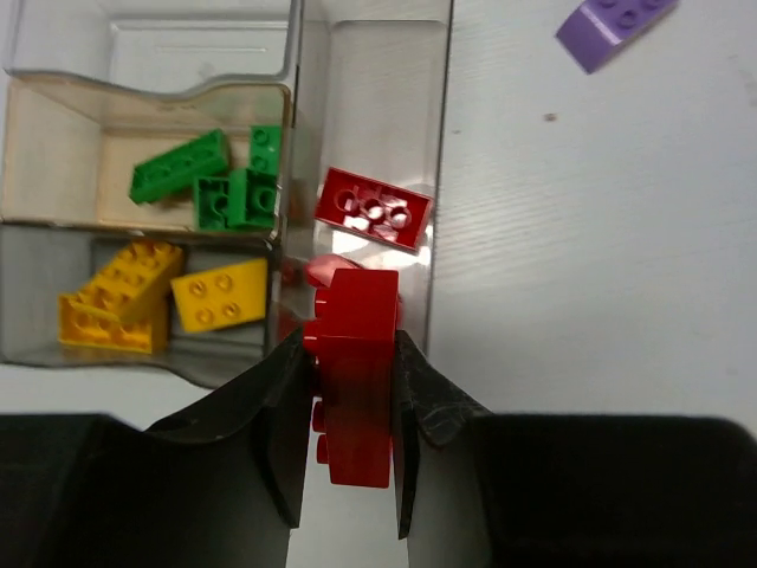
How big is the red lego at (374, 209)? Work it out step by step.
Real span ≈ 6.3 cm
Endpoints: (322, 193), (424, 225)
Apparent span = √((424 - 322)² + (225 - 193)²) = 107 px
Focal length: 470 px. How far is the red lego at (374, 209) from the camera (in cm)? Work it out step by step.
Distance from the camera = focal length × real span / apparent span = 470 × 6.3 / 107 = 27.7 cm
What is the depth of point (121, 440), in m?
0.04
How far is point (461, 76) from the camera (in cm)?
28.5
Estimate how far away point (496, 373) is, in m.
0.28
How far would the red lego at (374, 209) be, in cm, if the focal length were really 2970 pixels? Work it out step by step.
Distance from the camera = focal length × real span / apparent span = 2970 × 6.3 / 107 = 174.9 cm
